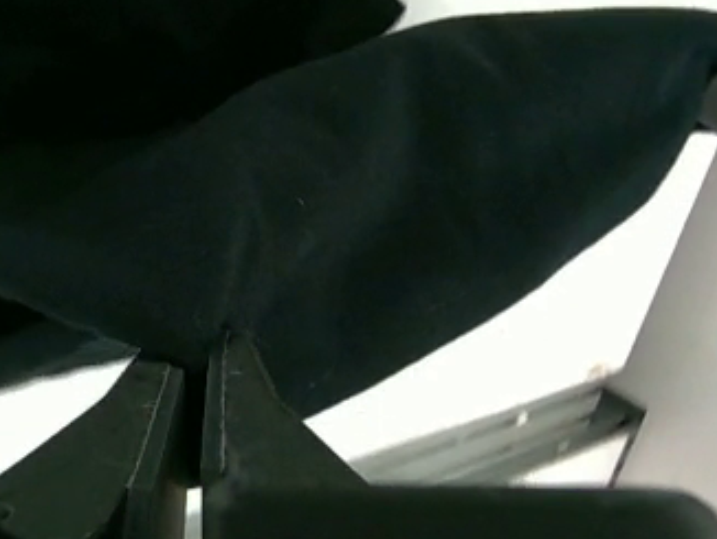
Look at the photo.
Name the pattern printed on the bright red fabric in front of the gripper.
The fabric is dark, not red
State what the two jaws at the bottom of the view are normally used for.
Gripping and holding objects
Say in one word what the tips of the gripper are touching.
Fabric
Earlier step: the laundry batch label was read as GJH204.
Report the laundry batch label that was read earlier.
GJH204
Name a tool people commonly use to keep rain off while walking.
An umbrella
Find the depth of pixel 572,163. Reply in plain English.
It's roughly 23 cm from the lens.
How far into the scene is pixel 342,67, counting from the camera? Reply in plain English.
21 cm from the camera.
